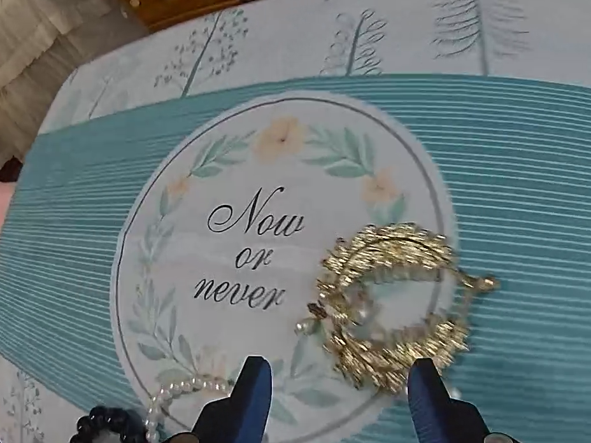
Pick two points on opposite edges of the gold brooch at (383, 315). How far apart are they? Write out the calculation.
True size ≈ 7.0 cm
Opposite edges: (339, 370), (446, 240)
Size in the image = √((446 − 339)² + (370 − 240)²) = 168 px
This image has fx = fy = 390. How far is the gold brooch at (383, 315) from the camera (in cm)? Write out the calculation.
Depth = focal length × true size ÷ size in the image = 390 × 7.0 ÷ 168 = 16.2 cm
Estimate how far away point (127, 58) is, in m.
0.291
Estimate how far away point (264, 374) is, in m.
0.110
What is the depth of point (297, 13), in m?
0.236
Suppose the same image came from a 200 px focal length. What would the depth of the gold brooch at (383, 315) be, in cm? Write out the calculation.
Depth = focal length × true size ÷ size in the image = 200 × 7.0 ÷ 168 = 8.3 cm
